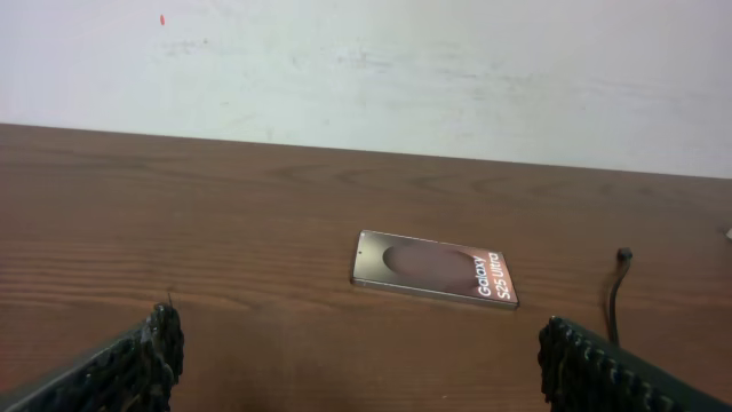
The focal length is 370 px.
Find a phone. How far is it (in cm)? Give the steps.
Position in the image: (407, 264)
Endpoints: (356, 257), (511, 282)
Apparent span = sqrt((511 - 356)^2 + (282 - 257)^2) = 157 px
True span ≈ 15.7 cm
Distance from the camera = focal length * true span / apparent span = 370 * 15.7 / 157 = 37.0 cm
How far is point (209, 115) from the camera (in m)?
0.556
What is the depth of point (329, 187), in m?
0.499
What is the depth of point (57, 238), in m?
0.344
